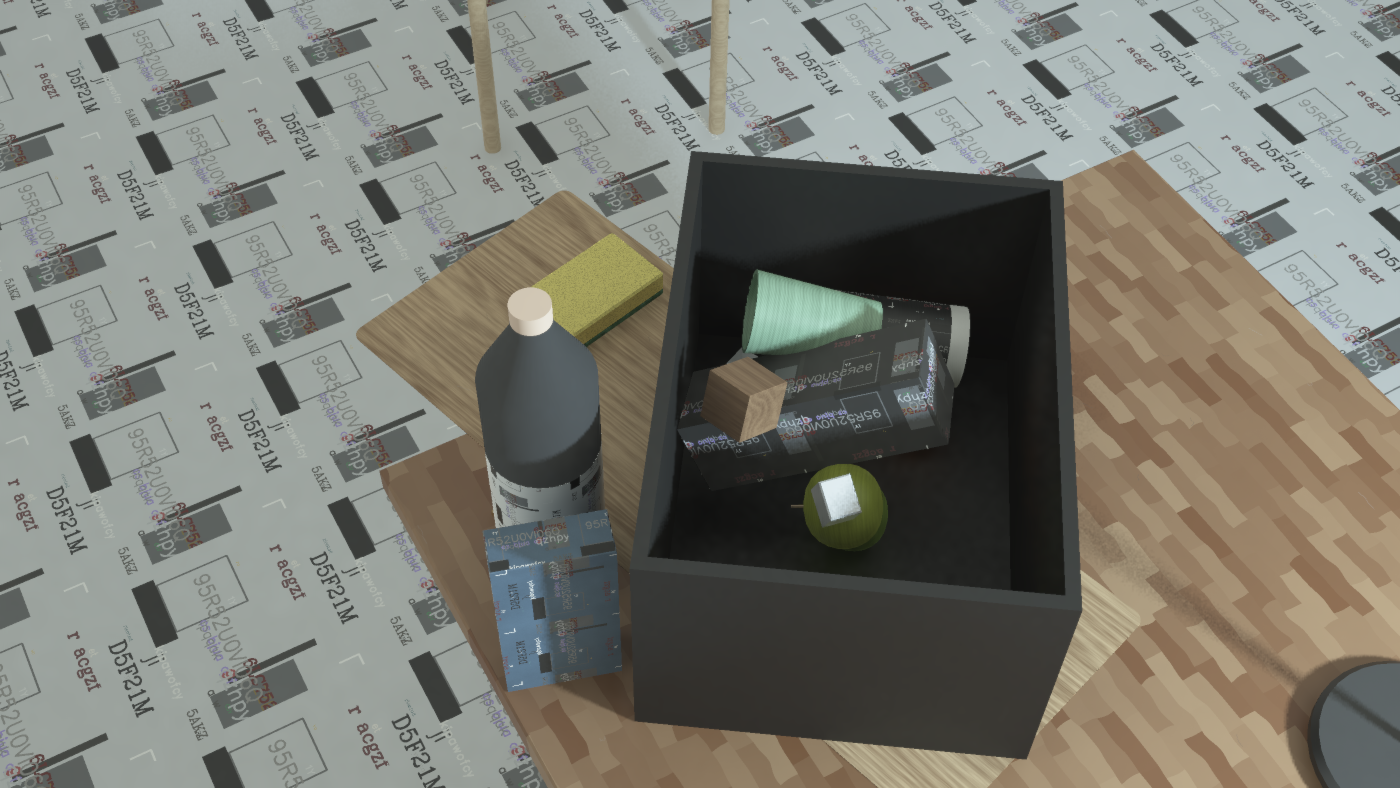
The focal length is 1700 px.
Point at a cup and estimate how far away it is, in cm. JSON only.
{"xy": [801, 315], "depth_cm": 132.2}
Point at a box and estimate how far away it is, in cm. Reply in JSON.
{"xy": [833, 408], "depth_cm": 128.5}
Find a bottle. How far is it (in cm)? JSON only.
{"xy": [540, 417], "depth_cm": 118.6}
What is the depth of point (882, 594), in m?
1.125
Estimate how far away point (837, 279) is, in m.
1.464
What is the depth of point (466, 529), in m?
1.411
